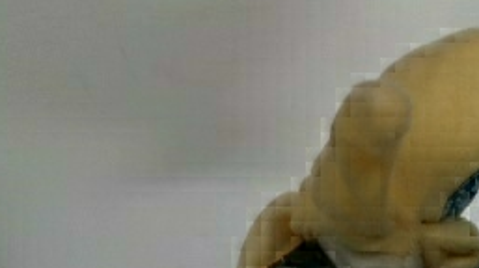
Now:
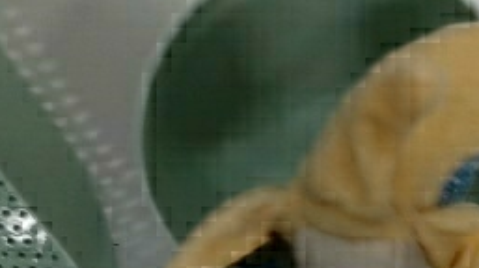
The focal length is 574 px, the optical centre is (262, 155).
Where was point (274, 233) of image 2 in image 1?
moved
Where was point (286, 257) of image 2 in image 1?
on the gripper
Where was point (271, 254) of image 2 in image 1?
on the gripper
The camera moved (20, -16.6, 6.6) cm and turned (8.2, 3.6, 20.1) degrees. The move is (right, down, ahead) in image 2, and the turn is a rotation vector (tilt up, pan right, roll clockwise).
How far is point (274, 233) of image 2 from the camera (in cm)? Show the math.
Same point in image 1: it moved, so can't triangulate
Depth: about 14.5 cm
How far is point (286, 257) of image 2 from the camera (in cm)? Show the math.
Same point in image 1: it moves with the camera, so can't triangulate
Depth: about 13.9 cm
